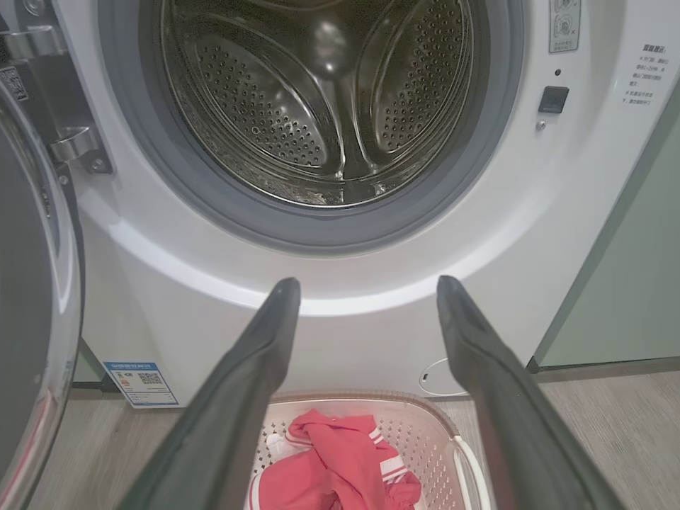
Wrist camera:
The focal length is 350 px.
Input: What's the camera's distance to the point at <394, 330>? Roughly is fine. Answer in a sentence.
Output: The distance between the camera and the point at <394, 330> comes out to 0.45 m.
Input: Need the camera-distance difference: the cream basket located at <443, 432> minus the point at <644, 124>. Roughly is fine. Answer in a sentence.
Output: The depth gap between the point at <644, 124> and the farther cream basket located at <443, 432> is 0.11 m.
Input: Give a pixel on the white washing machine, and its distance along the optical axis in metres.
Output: <563, 234>, 0.36 m
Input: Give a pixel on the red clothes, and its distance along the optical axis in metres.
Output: <336, 470>, 0.35 m
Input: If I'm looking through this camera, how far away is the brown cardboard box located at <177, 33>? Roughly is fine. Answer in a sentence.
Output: No brown cardboard box in view, so I can't say.
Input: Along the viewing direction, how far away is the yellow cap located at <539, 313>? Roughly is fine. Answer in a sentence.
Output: I don't see any yellow cap in this image.
